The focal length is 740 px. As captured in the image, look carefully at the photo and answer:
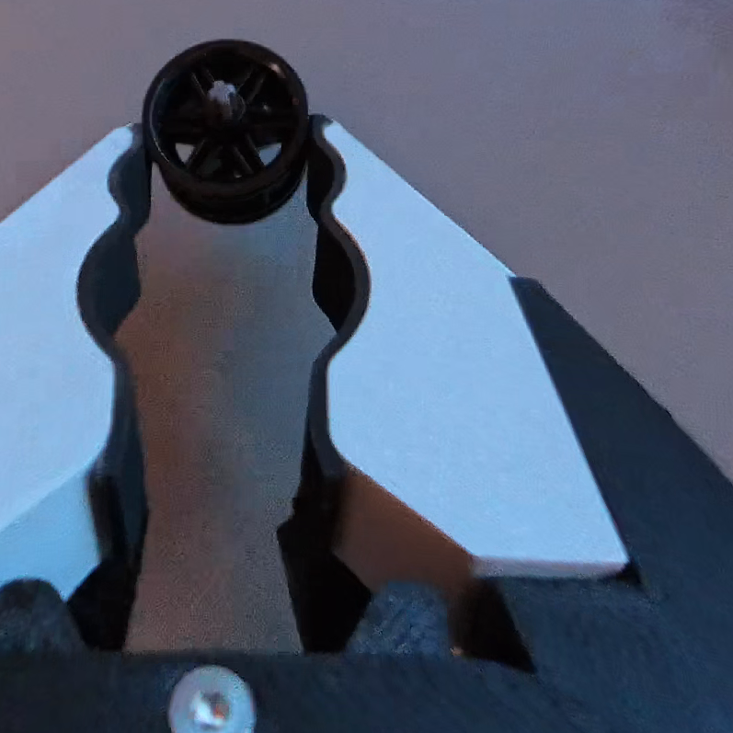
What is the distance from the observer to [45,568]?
2.79 inches

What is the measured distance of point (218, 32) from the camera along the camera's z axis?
0.560 ft

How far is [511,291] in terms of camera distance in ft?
0.318

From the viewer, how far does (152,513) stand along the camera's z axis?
6.64 inches

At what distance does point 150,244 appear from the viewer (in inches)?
6.71

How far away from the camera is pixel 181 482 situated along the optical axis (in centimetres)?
16.8

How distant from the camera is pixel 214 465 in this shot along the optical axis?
0.168 m
